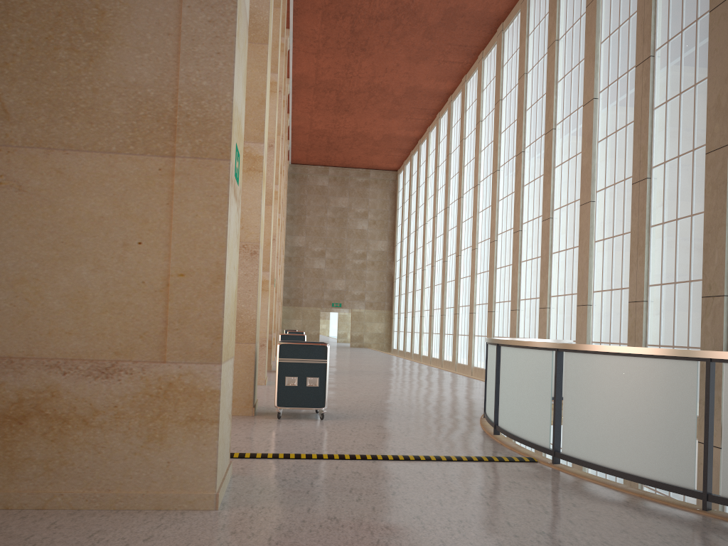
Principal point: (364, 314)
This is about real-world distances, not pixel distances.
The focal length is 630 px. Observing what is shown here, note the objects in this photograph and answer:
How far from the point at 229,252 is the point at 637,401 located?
5165mm

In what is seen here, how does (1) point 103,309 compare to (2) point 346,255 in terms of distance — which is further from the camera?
(2) point 346,255

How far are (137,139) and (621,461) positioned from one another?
674 cm

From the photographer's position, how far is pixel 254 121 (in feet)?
42.5

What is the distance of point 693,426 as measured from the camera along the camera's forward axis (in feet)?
23.1

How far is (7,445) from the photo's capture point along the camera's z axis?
608 centimetres

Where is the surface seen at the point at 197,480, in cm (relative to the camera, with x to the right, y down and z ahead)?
(-166, 166, 629)

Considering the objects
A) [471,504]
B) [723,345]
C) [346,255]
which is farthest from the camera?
[346,255]

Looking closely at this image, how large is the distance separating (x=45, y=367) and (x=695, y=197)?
15478mm

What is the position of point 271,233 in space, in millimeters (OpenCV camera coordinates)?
(-2877, -2502, 19506)

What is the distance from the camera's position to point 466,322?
3590 cm

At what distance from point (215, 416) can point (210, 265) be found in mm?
1517

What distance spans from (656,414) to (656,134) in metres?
13.0

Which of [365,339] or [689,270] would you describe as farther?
[365,339]

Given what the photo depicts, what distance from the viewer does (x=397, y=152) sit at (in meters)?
55.0

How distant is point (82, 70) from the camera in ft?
20.5

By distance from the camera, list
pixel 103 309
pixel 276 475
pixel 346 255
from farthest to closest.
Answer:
pixel 346 255 → pixel 276 475 → pixel 103 309

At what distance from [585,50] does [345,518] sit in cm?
2103

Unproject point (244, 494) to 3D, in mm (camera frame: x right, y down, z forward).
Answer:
(-1314, 1977, 6900)

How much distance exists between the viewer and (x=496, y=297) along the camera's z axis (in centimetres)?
3089

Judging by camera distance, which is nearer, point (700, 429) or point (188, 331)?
point (188, 331)

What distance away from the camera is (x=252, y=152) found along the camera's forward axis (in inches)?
510

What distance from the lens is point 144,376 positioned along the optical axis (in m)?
6.25
